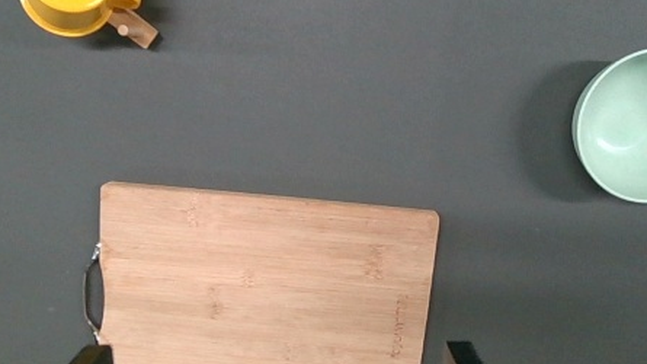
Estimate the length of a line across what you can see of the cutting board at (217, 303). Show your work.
Actual span ≈ 32.4 cm
Endpoints: (105, 293), (425, 322)
Span in the image = √((425 - 105)² + (322 - 293)²) = 321 px
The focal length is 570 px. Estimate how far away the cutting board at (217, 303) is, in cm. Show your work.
Distance from the camera = focal length × actual span / span in the image = 570 × 32.4 / 321 = 57.5 cm
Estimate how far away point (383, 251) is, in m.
0.55
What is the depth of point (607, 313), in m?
0.57
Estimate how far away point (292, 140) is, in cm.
54.9
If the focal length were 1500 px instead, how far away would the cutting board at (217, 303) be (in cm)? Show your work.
Distance from the camera = focal length × actual span / span in the image = 1500 × 32.4 / 321 = 151.4 cm
